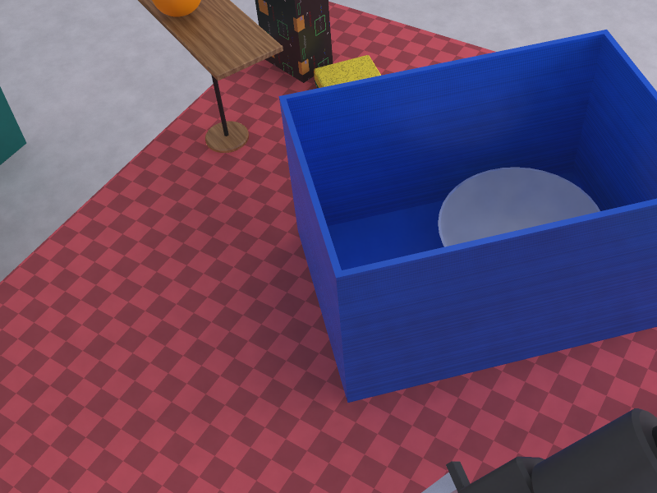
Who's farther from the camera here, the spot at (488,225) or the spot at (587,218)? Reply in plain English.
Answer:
The farther one is the spot at (488,225).
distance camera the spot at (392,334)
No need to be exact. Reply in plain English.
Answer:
It's about 80 cm away.
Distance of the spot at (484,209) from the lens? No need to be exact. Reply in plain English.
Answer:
102 cm from the camera.
